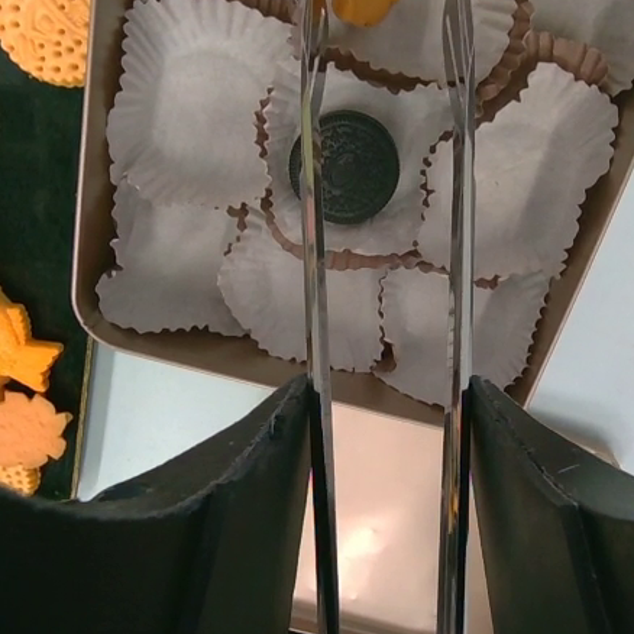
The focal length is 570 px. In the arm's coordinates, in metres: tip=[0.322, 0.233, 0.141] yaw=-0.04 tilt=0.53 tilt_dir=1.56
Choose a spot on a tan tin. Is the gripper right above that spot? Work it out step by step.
Tan tin: at (87, 184)
Going straight down, the gripper lands at: (396, 273)
Gap right in the image ~ -0.111 m
Gap up in the image ~ 0.044 m
Image right, in the arm's axes = (cos(yaw), sin(yaw)) = (cos(-0.04), sin(-0.04)) = (0.999, -0.040)
Image up, in the arm's axes = (-sin(yaw), cos(yaw)) = (0.040, 0.999)
Move = gap right * image right + gap up * image up = -0.111 * (0.999, -0.040) + 0.044 * (0.040, 0.999) = (-0.109, 0.048) m
New position = tip + move = (0.322, 0.233) + (-0.109, 0.048) = (0.213, 0.281) m
Length of the move = sqrt((-0.109)**2 + 0.048**2) = 0.119 m
Lined up (within 0.02 m)? 0.119 >= 0.02, so no
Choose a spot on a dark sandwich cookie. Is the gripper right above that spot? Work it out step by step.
Dark sandwich cookie: at (345, 167)
Going straight down, the gripper lands at: (396, 273)
Gap right in the image ~ -0.021 m
Gap up in the image ~ 0.045 m
Image right, in the arm's axes = (cos(yaw), sin(yaw)) = (cos(-0.04), sin(-0.04)) = (0.999, -0.040)
Image up, in the arm's axes = (-sin(yaw), cos(yaw)) = (0.040, 0.999)
Move = gap right * image right + gap up * image up = -0.021 * (0.999, -0.040) + 0.045 * (0.040, 0.999) = (-0.019, 0.046) m
New position = tip + move = (0.322, 0.233) + (-0.019, 0.046) = (0.303, 0.279) m
Length of the move = sqrt((-0.019)**2 + 0.046**2) = 0.050 m
Lined up (within 0.02 m)? 0.050 >= 0.02, so no
